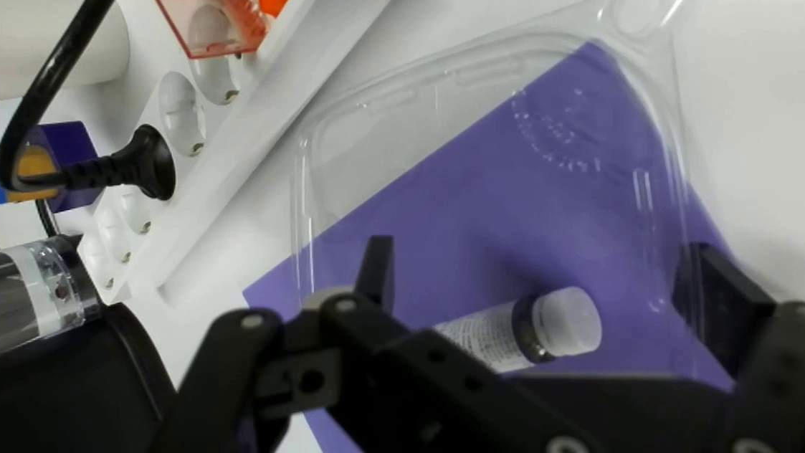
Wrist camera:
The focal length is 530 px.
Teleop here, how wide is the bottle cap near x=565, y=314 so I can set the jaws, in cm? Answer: 2.3
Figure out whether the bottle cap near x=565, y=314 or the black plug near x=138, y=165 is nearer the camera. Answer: bottle cap
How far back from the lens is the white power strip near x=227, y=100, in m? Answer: 0.228
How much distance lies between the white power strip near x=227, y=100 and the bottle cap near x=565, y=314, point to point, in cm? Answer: 16.5
